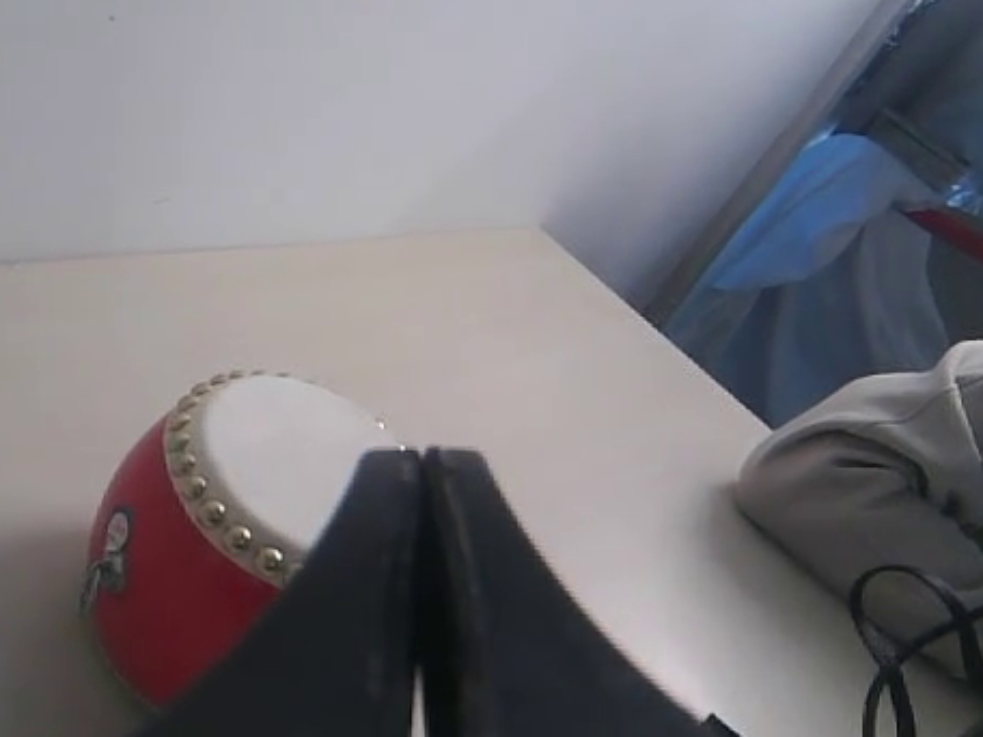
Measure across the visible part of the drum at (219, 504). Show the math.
True span ≈ 13.5 cm
Edge pixels: (104, 654), (312, 384)
Apparent span = √((312 - 104)² + (654 - 384)²) = 341 px
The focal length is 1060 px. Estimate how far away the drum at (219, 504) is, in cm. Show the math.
Depth = focal length · true span / apparent span = 1060 · 13.5 / 341 = 42.0 cm
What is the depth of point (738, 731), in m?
0.605
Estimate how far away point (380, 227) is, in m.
0.887
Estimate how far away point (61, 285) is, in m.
0.628
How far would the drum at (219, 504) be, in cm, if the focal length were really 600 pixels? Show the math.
Depth = focal length · true span / apparent span = 600 · 13.5 / 341 = 23.8 cm
